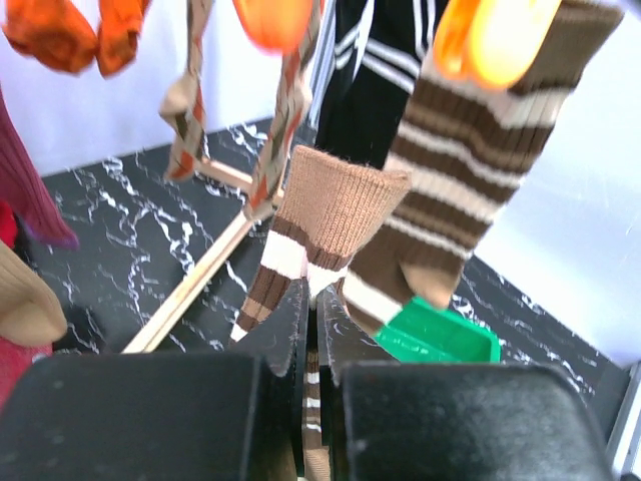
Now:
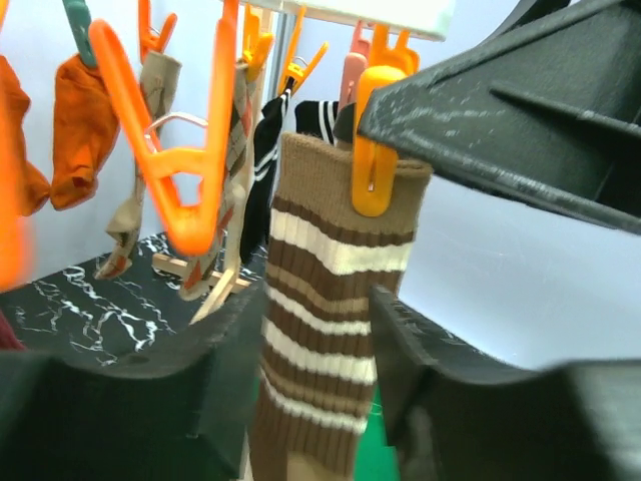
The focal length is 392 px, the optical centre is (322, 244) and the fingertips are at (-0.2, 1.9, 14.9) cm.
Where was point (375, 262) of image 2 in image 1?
[531, 111]
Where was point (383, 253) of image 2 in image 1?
[540, 100]
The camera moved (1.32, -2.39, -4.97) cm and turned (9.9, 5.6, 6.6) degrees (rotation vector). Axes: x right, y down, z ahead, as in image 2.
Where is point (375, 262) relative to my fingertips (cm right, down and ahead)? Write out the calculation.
Match in image 1: (531, 111)
Lens distortion: small
Corrected for the turn = (531, 111) rotated by (-9.9, -5.6, -6.6) degrees = (465, 168)
Parallax in y = 168 - 262 = -94 px
Pixels from centre = 168 - 244 = -76 px
Depth = (focal length * move down - pixels from centre * move ahead) / parallax = (392 * (-2.39) - (-76) * (-4.97)) / (-94) = (-936.88 - 377.72) / (-94) = -1314.6 / (-94) = 14.0 cm
Right of the camera = (x - centre x) * depth / focal length = (375 - 322) * 14.0 / 392 = 1.9 cm
Down from the camera = (y - centre y) * depth / focal length = (262 - 244) * 14.0 / 392 = 0.6 cm
Offset = (right, down, depth) - fingertips = (1.9, 0.6, 14.0) - (-0.2, 1.9, 14.9) = (2.1, -1.3, -0.9) cm
Would the fingertips close on that exact spot? maybe
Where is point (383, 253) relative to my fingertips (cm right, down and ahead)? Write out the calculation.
Match in image 1: (540, 100)
Lens distortion: small
Corrected for the turn = (540, 100) rotated by (-9.9, -5.6, -6.6) degrees = (471, 158)
Parallax in y = 158 - 253 = -95 px
Pixels from centre = 158 - 244 = -86 px
Depth = (focal length * move down - pixels from centre * move ahead) / parallax = (392 * (-2.39) - (-86) * (-4.97)) / (-95) = (-936.88 - 427.42) / (-95) = -1364.3 / (-95) = 14.4 cm
Right of the camera = (x - centre x) * depth / focal length = (383 - 322) * 14.4 / 392 = 2.2 cm
Down from the camera = (y - centre y) * depth / focal length = (253 - 244) * 14.4 / 392 = 0.3 cm
Offset = (right, down, depth) - fingertips = (2.2, 0.3, 14.4) - (-0.2, 1.9, 14.9) = (2.4, -1.6, -0.5) cm
Would the fingertips close on that exact spot? maybe
